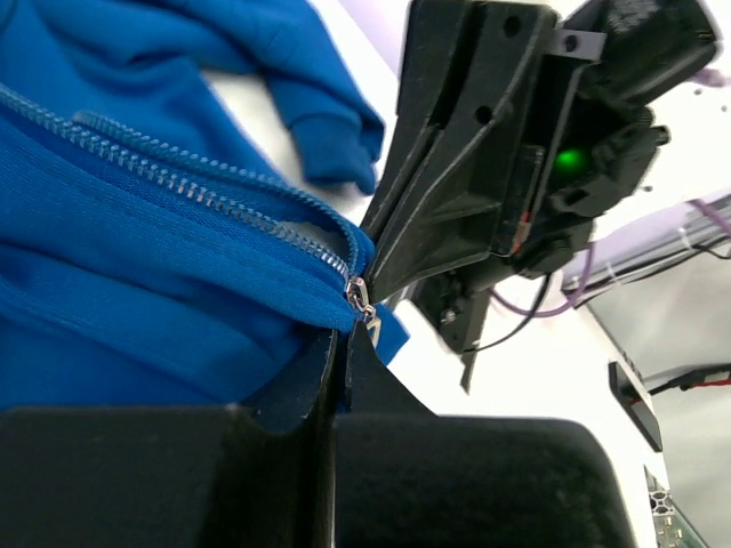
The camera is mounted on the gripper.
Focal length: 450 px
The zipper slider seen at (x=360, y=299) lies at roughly 15 cm from the camera.
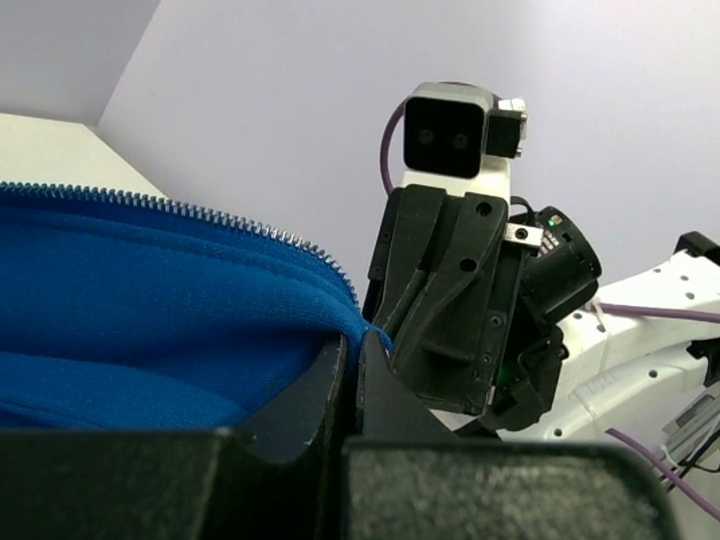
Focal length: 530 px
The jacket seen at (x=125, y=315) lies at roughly 14 cm from the camera.
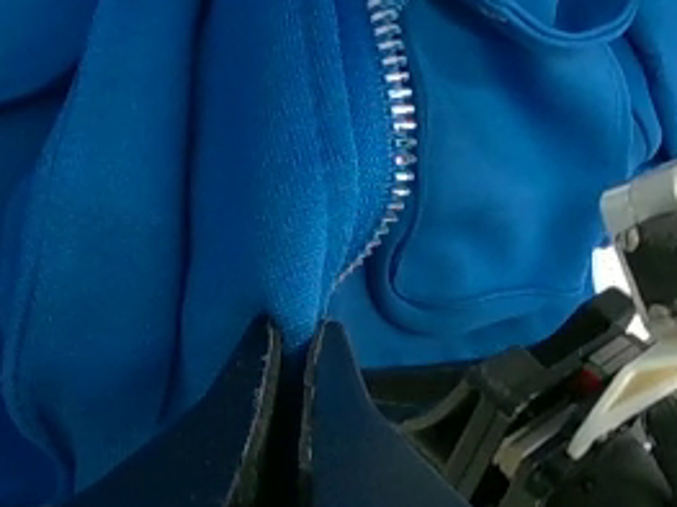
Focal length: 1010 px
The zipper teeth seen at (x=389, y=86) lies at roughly 16 cm from the camera.
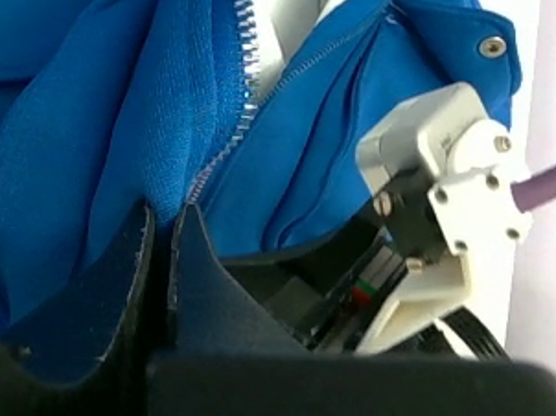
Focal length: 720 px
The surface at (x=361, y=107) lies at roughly 39 cm from the camera.
